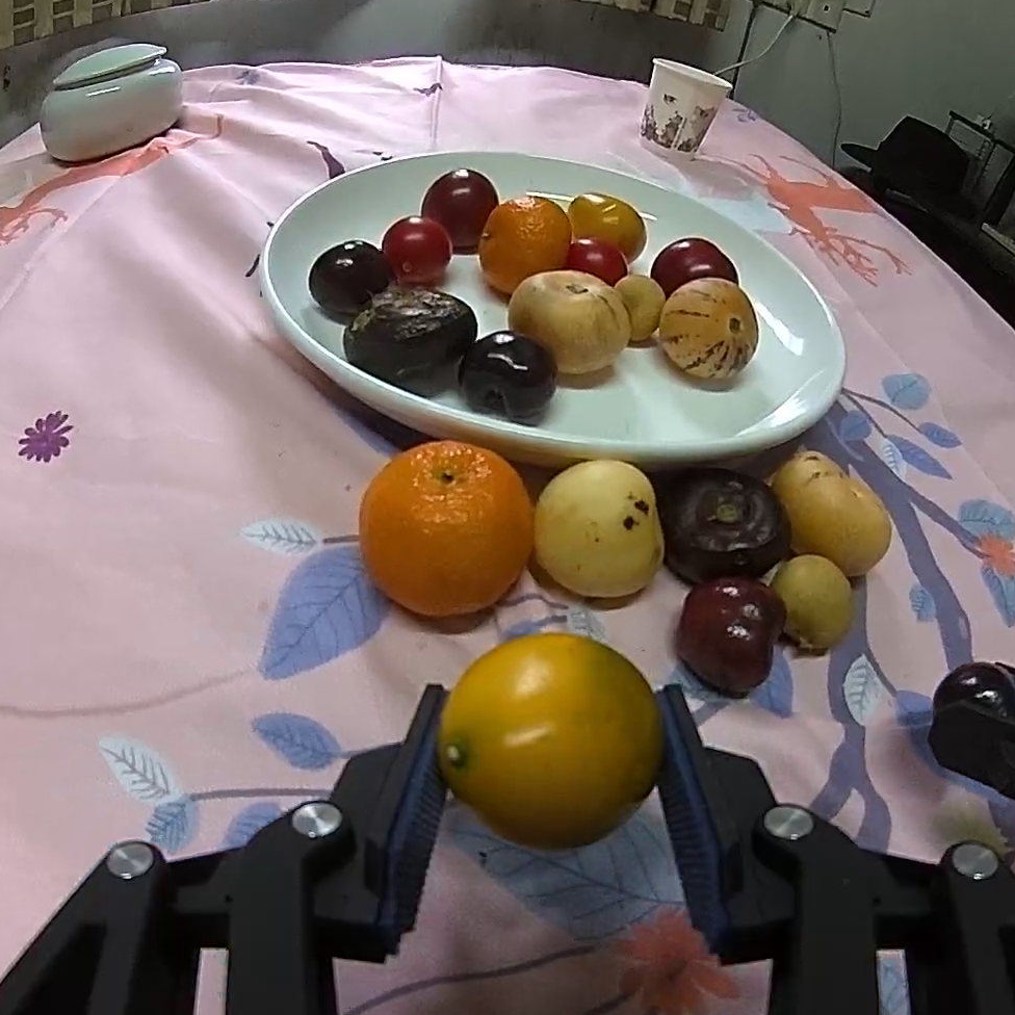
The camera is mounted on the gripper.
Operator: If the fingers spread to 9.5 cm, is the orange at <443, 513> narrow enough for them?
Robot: yep
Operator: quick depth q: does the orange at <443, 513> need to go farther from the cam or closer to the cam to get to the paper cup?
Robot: farther
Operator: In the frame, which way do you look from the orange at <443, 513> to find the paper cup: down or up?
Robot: up
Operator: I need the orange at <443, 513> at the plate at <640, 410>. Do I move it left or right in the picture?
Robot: right
